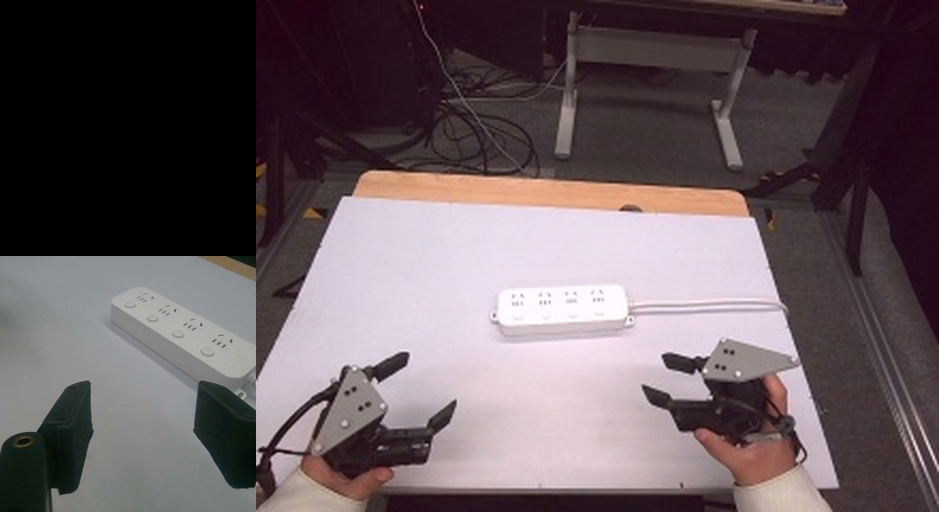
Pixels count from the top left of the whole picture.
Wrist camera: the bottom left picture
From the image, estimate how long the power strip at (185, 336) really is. 193 mm
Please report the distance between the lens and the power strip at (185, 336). 269 mm
